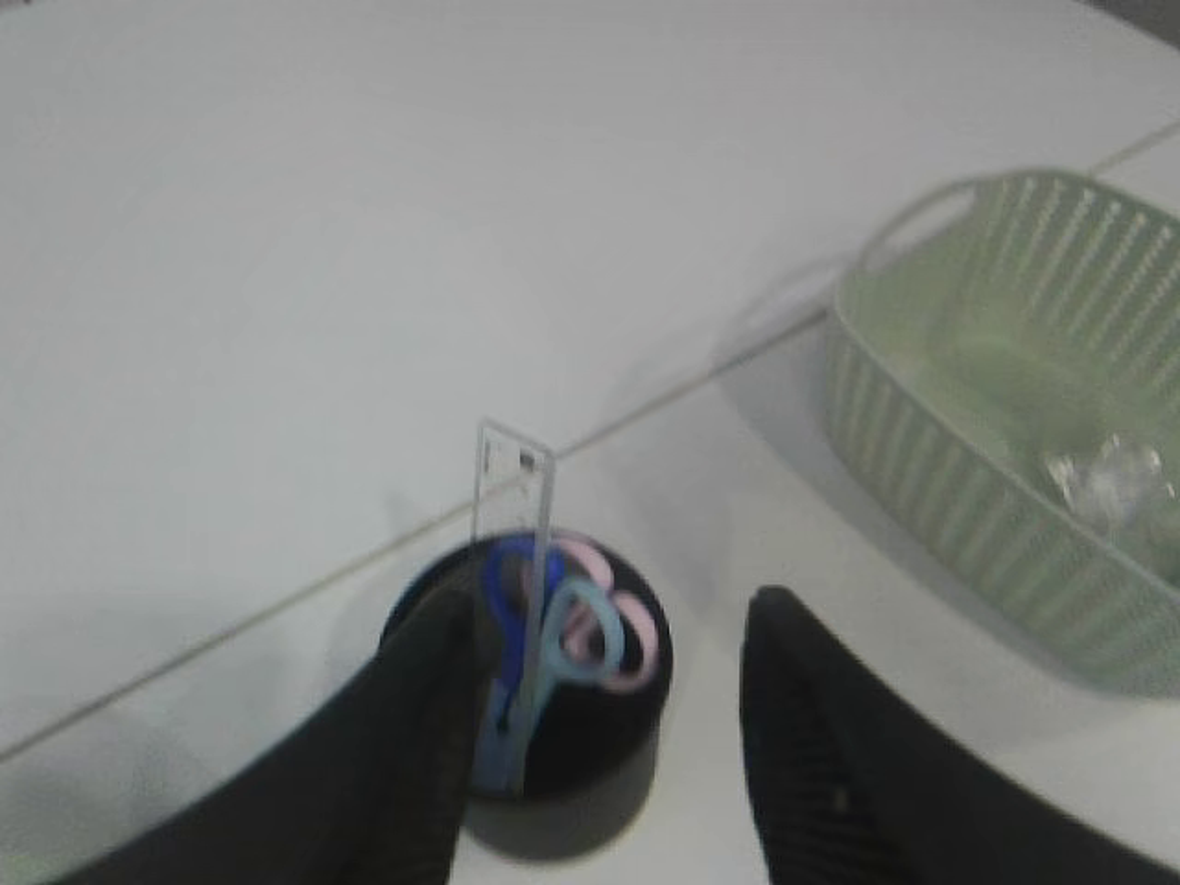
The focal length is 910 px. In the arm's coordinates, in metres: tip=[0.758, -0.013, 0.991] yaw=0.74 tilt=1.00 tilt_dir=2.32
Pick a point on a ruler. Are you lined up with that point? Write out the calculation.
Ruler: at (511, 554)
Spot straight below the gripper: below the picture
Gap right in the picture ≈ -0.027 m
Gap up in the picture ≈ 0.074 m
Picture right, in the arm's axes = (cos(yaw), sin(yaw)) = (cos(0.74), sin(0.74)) = (0.738, 0.674)
Picture up, in the arm's axes = (-sin(yaw), cos(yaw)) = (-0.674, 0.738)
Move = gap right × picture right + gap up × picture up = -0.027 × (0.738, 0.674) + 0.074 × (-0.674, 0.738) = (-0.070, 0.036) m
Goal = tip + move = (0.758, -0.013) + (-0.070, 0.036) = (0.688, 0.023) m
Length of the move = √((-0.070)² + 0.036²) = 0.079 m
Lined up (within 0.02 m)? 0.079 ≥ 0.02, so no
